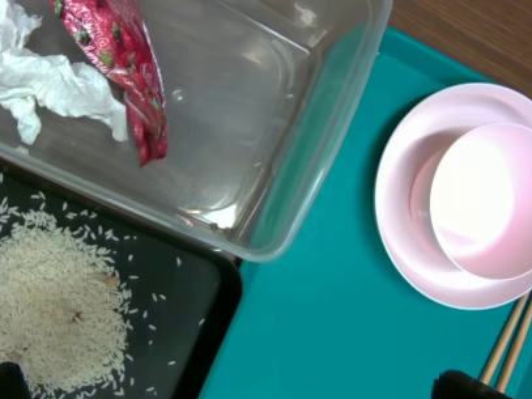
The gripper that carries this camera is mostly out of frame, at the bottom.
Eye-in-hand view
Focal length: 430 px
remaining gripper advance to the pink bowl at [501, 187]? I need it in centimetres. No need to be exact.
approximately 27 centimetres
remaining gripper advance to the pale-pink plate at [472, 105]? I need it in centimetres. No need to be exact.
approximately 29 centimetres
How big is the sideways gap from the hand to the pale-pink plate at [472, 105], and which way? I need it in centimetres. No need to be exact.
right by 20 centimetres
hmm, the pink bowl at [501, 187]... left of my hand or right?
right
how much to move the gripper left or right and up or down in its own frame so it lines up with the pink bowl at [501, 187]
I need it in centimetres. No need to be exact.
right by 23 centimetres, then down by 5 centimetres
